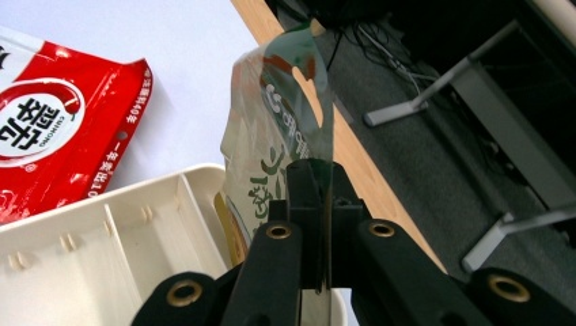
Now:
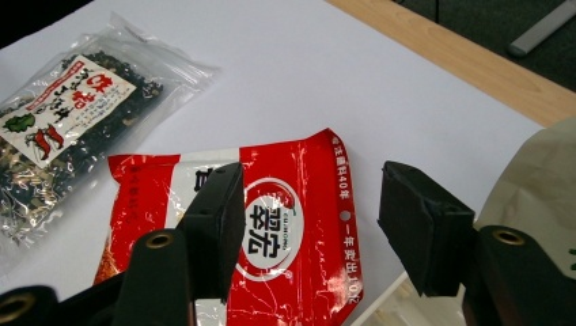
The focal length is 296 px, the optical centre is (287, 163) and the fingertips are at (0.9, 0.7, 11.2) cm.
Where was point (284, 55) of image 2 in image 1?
out of view
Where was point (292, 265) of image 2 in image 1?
[41, 161]
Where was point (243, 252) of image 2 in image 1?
out of view
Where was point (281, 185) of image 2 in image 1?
[74, 92]
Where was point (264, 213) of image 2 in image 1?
[38, 109]
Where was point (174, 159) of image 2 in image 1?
out of view
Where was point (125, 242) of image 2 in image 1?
out of view
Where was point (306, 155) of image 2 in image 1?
[116, 78]
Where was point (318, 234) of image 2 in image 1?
[86, 142]
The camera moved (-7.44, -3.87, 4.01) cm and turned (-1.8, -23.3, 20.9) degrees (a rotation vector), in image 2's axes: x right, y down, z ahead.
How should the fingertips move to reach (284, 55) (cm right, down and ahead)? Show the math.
Match in image 1: out of view, so can't triangulate
Estimated depth ≈ 34.1 cm
Right of the camera = (x − centre x) × depth / focal length = (284 − 287) × 34.1 / 296 = -0.3 cm
Down from the camera = (y − centre y) × depth / focal length = (55 − 163) × 34.1 / 296 = -12.4 cm
From the fingertips = (right, down, depth) − fingertips = (-0.3, -12.4, 34.1) − (0.9, 0.7, 11.2) = (-1.2, -13.1, 22.9) cm
Between the fingers? no
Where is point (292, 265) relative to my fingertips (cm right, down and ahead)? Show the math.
Match in image 1: (41, 161)
Lens distortion: small
With the camera's turn undone = (41, 161) rotated by (1.8, 23.3, -20.9) degrees = (208, 204)
Disparity in x = 208 − 292 = -84 px
Pixels from centre = 208 − 287 = -79 px
Depth = (focal length × move right − pixels from centre × move ahead) / disparity = (296 × (-7.44) − (-79) × 4.01) / (-84) = (-2202.24 − (-316.79)) / (-84) = -1885.45 / (-84) = 22.4 cm
Right of the camera = (x − centre x) × depth / focal length = (292 − 287) × 22.4 / 296 = 0.4 cm
Down from the camera = (y − centre y) × depth / focal length = (265 − 163) × 22.4 / 296 = 7.7 cm
From the fingertips = (right, down, depth) − fingertips = (0.4, 7.7, 22.4) − (0.9, 0.7, 11.2) = (-0.5, 7.0, 11.2) cm
Between the fingers? no
